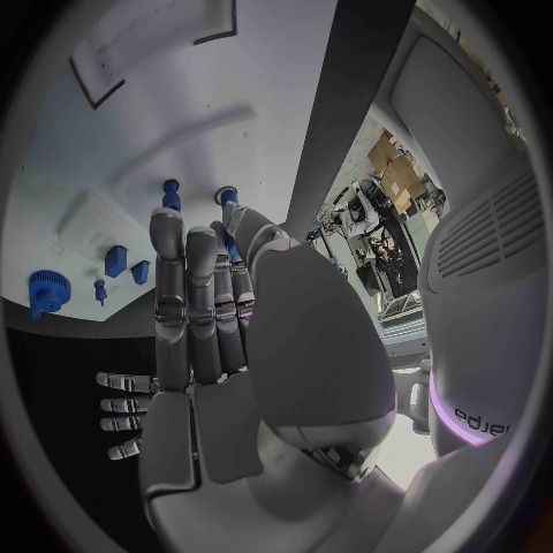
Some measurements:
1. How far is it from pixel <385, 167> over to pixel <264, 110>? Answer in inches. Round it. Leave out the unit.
84
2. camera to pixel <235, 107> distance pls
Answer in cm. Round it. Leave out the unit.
8
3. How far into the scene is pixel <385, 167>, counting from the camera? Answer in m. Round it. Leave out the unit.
1.41
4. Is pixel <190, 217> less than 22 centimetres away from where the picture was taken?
Yes
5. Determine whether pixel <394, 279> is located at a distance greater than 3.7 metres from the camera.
No
